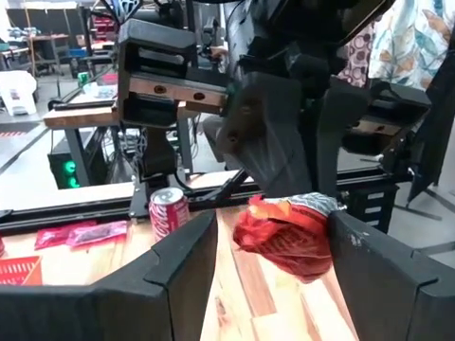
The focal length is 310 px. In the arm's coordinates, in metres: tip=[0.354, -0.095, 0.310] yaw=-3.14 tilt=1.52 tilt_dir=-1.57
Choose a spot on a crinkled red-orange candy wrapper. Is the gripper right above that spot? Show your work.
Crinkled red-orange candy wrapper: at (286, 232)
Going straight down, the gripper lands at: (276, 249)
Offset right in the picture ~ 0.004 m
Offset up in the picture ~ 0.003 m
Picture right, in the arm's axes = (cos(yaw), sin(yaw)) = (cos(-3.14), sin(-3.14)) = (-1.000, -0.002)
Picture up, in the arm's axes = (-sin(yaw), cos(yaw)) = (0.002, -1.000)
Move = offset right * picture right + offset up * picture up = 0.004 * (-1.000, -0.002) + 0.003 * (0.002, -1.000) = (-0.004, -0.003) m
Target = tip + move = (0.354, -0.095) + (-0.004, -0.003) = (0.350, -0.098) m
Length of the move = sqrt((-0.004)**2 + (-0.003)**2) = 0.005 m
Lined up (within 0.02 m)? 0.005 < 0.02, so yes
